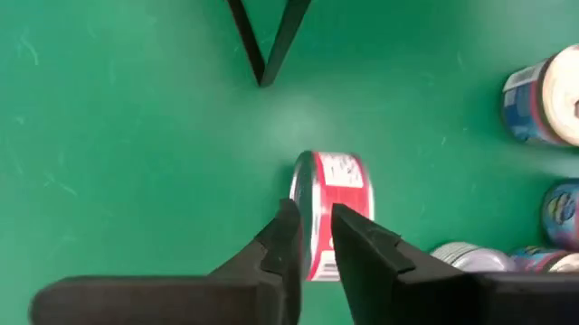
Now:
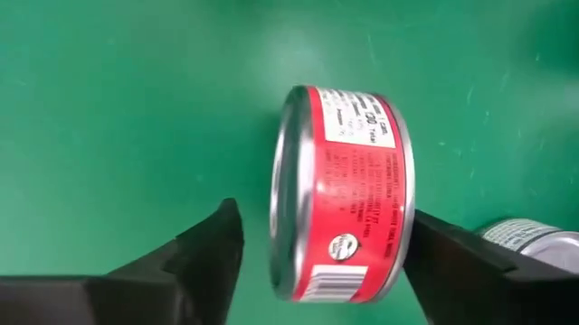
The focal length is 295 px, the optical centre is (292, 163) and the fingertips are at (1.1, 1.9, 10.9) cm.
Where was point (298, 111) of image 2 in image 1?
[309, 167]
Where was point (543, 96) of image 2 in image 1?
[471, 153]
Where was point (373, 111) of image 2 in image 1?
[350, 167]
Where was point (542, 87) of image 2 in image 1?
[470, 147]
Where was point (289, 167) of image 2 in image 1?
[304, 198]
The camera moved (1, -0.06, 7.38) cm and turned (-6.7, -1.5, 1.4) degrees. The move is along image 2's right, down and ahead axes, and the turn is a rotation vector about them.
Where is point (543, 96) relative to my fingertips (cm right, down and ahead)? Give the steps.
Match in image 1: (471, 153)
Lens distortion: small
Without the rotation = (471, 153) rotated by (6.7, 1.5, -1.4) degrees = (483, 113)
Shift in x = 483 − 543 = -60 px
Pixels from centre = 483 − 292 = 191 px
Depth = (focal length × move right − pixels from centre × move ahead) / shift = (295 × 1 − 191 × 7.38) / (-60) = (295 − 1409.58) / (-60) = -1114.58 / (-60) = 18.6 cm
Right of the camera ≈ 16.0 cm
Down from the camera ≈ -4.3 cm
From the fingertips = (right, down, depth) − fingertips = (16.0, -4.3, 18.6) − (1.1, 1.9, 10.9) = (14.9, -6.2, 7.7) cm
Between the fingers? no
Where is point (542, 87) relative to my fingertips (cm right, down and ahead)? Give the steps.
Match in image 1: (470, 147)
Lens distortion: small
Without the rotation = (470, 147) rotated by (6.7, 1.5, -1.4) degrees = (482, 107)
Shift in x = 482 − 542 = -60 px
Pixels from centre = 482 − 292 = 190 px
Depth = (focal length × move right − pixels from centre × move ahead) / shift = (295 × 1 − 190 × 7.38) / (-60) = (295 − 1402.2) / (-60) = -1107.2 / (-60) = 18.5 cm
Right of the camera ≈ 15.9 cm
Down from the camera ≈ -4.9 cm
From the fingertips = (right, down, depth) − fingertips = (15.9, -4.9, 18.5) − (1.1, 1.9, 10.9) = (14.8, -6.8, 7.6) cm
Between the fingers? no
